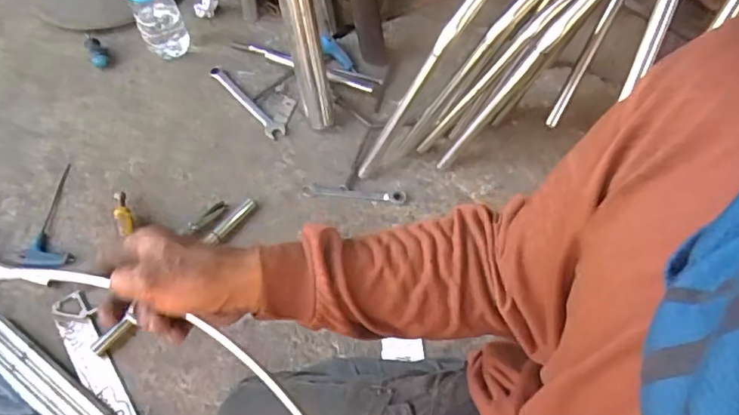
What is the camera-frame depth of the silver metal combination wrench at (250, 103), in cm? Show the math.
Edge pixels: (211, 68), (282, 136)
Actual size across the line of sight ≈ 17.3 cm
Apparent size = √((282 - 211)² + (136 - 68)²) = 98 px
Focal length ≈ 550 px
Distance from the camera = focal length × actual size / apparent size = 550 × 17.3 / 98 = 97.1 cm
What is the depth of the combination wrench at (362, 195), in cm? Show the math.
Edge pixels: (303, 188), (408, 199)
Actual size across the line of sight ≈ 17.0 cm
Apparent size = √((408 - 303)² + (199 - 188)²) = 106 px
Distance from the camera = focal length × actual size / apparent size = 550 × 17.0 / 106 = 88.2 cm
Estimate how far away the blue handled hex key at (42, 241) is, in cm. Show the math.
Edge pixels: (71, 164), (24, 263)
Actual size across the line of sight ≈ 17.4 cm
Apparent size = √((71 - 24)² + (263 - 164)²) = 110 px
Distance from the camera = focal length × actual size / apparent size = 550 × 17.4 / 110 = 87.0 cm
